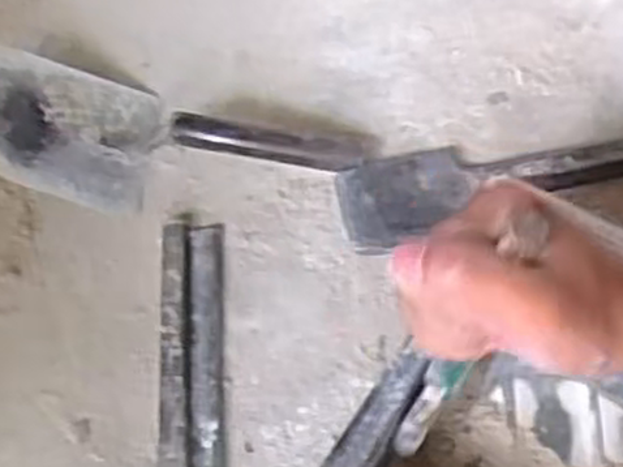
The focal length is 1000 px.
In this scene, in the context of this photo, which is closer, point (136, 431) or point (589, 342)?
point (589, 342)

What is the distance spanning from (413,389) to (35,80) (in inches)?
15.76

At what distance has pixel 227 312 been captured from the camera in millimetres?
688

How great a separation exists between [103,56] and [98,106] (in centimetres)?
5.8

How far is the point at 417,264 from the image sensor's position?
0.361 m

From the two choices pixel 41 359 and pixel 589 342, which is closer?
pixel 589 342

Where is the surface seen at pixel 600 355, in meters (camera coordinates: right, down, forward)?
(0.108, 0.045, 0.368)

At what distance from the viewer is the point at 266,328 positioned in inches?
26.76

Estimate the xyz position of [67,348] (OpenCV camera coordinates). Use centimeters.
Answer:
(-16.7, 7.9, 69.0)

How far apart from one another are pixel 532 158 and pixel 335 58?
0.574 feet

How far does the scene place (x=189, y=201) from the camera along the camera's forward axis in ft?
2.411

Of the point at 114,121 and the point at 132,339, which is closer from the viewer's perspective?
the point at 132,339

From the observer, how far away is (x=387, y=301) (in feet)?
2.220

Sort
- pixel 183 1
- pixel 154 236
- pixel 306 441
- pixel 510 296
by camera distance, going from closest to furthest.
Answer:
pixel 510 296
pixel 306 441
pixel 154 236
pixel 183 1

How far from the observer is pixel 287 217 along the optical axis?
71.8 cm

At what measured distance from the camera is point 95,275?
0.717 meters

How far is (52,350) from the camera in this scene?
2.264 feet

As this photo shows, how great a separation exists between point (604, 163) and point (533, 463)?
228mm

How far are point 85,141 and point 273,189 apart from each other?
0.464ft

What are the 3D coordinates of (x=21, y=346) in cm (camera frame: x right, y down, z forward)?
(-19.9, 7.8, 69.5)

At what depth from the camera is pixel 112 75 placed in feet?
2.576

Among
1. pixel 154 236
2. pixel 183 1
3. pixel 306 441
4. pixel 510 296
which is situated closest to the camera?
pixel 510 296

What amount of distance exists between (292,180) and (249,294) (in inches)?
3.65
